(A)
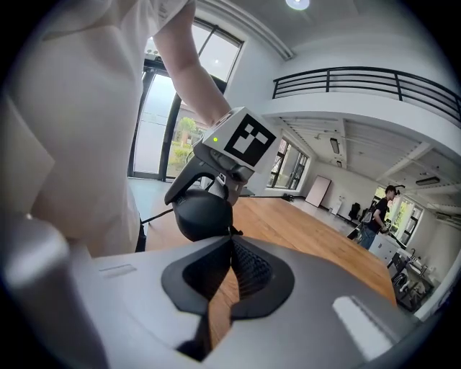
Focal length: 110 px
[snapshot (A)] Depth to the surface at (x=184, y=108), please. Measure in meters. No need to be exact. 2.0m
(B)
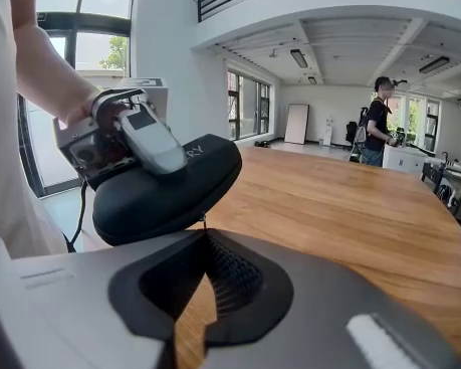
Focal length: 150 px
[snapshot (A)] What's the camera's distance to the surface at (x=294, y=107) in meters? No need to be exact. 1.8m
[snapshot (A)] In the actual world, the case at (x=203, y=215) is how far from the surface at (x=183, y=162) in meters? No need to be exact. 2.7m
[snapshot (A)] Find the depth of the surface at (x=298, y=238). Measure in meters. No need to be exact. 0.4m
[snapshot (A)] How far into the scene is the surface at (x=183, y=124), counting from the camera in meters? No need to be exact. 2.2m
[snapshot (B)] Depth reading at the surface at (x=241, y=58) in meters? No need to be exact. 3.0m
